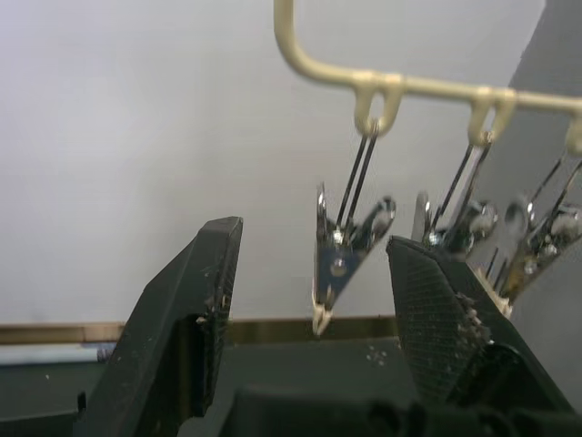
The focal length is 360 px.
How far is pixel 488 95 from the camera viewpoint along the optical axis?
20.1 centimetres

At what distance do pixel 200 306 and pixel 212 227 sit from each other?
0.027 m

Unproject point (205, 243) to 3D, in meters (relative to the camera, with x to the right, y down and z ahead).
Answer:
(-0.019, 0.006, 0.080)

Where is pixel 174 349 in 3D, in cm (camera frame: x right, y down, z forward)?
(-2.0, 2.3, 6.1)

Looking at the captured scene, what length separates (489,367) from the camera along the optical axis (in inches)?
2.45

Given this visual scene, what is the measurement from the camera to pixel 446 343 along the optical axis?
71 millimetres

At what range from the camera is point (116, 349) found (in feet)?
0.194

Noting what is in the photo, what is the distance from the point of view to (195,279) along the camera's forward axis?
0.070m

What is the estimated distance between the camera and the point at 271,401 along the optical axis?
0.042 meters

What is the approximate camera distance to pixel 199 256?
0.250 feet

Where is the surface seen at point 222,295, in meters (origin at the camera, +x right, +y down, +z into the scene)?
(-0.014, 0.015, 0.070)

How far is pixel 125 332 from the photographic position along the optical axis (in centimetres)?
6.2

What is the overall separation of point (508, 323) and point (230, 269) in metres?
0.056

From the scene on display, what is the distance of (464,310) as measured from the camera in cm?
6.8
